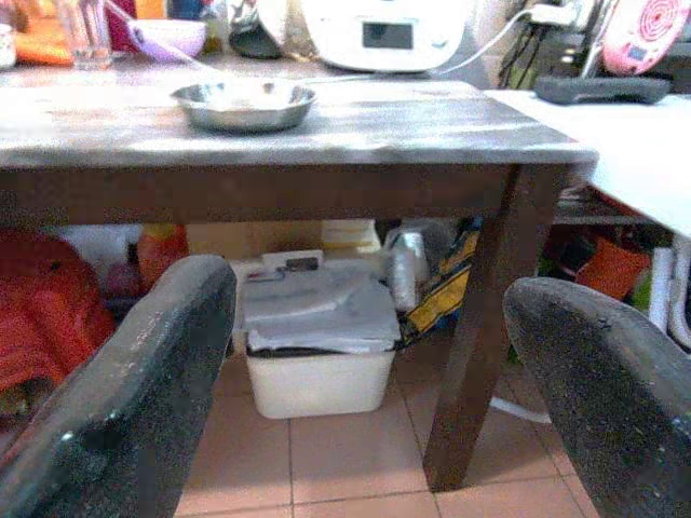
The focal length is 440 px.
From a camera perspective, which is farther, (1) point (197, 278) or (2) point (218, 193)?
(2) point (218, 193)

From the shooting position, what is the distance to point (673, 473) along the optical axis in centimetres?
6.1

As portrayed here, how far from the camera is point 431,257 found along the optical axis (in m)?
1.119

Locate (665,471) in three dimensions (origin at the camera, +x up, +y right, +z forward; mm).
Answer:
(-29, 43, 60)

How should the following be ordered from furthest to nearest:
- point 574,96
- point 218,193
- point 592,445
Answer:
point 574,96, point 218,193, point 592,445

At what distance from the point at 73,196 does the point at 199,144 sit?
0.135 meters

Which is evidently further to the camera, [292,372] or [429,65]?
[292,372]

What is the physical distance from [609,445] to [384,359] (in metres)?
0.892

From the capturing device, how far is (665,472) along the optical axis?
6.0cm

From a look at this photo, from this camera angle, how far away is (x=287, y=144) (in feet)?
1.395

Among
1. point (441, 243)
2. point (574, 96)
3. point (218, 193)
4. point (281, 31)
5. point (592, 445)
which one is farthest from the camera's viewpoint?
point (441, 243)

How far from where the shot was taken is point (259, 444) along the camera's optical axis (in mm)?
935

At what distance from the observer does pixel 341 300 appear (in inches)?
37.01

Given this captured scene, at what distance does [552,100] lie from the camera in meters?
0.683

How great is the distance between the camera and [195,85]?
1.627 feet

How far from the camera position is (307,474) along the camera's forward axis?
0.888 metres

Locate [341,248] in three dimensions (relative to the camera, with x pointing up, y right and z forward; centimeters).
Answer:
(2.7, -2.2, 109.5)

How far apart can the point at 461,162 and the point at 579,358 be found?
0.399 m

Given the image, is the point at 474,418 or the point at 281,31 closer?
the point at 474,418

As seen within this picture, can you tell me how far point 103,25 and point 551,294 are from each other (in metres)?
0.843

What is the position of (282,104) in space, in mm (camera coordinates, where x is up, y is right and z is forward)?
(184, -81, 517)

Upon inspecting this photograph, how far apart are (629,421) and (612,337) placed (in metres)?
0.013

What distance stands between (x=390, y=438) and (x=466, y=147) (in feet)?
2.382
